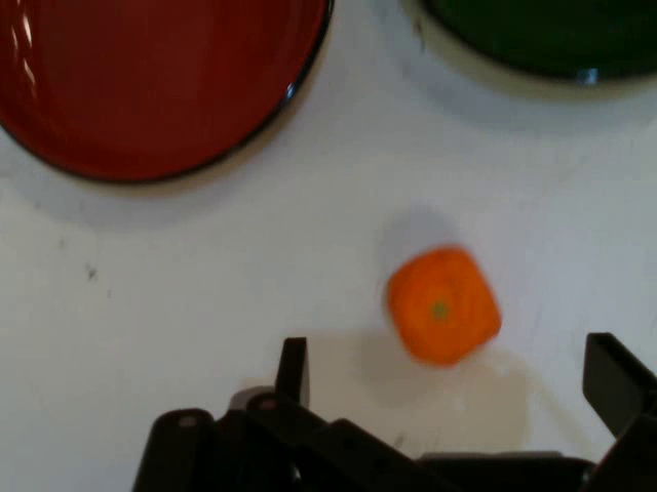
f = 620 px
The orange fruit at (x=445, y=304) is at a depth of 0.321 m.
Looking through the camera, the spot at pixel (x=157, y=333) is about 0.389 m away.
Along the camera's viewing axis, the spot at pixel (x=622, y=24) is 0.359 m out.
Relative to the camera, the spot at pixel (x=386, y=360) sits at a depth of 0.361 m.
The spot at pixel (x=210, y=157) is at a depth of 0.370 m.
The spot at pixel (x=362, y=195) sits 0.377 m from the camera.
